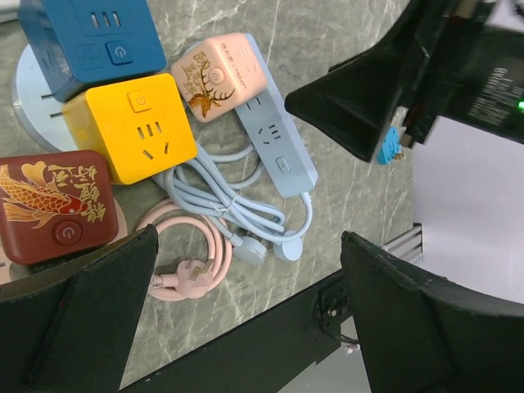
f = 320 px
1. When painting this scene from back to front, would the red-brown cube at [53, 205] be painted before the pink plug?
no
2. Using a camera frame where z increases straight out from the lens, is the z value of the pink plug larger than that of the blue cube socket?
yes
3. After turning this image a quarter turn clockwise, is the blue cube socket below or above the pink plug?
above
4. If the arm picks up the red-brown cube at [53, 205] and sets it down on the pink plug, is its sideways motion in the image rightward?
yes
